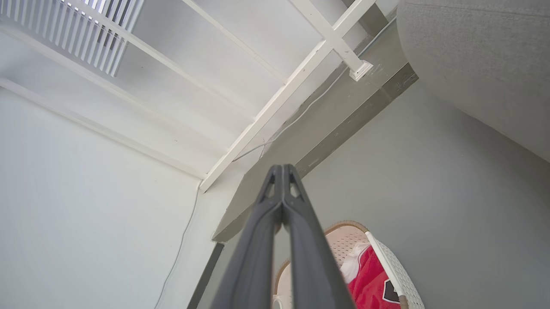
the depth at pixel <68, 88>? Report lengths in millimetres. 781 mm
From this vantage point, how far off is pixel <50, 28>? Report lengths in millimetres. 688 mm
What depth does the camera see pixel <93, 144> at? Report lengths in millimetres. 815 mm
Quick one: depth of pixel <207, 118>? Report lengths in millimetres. 1043 mm
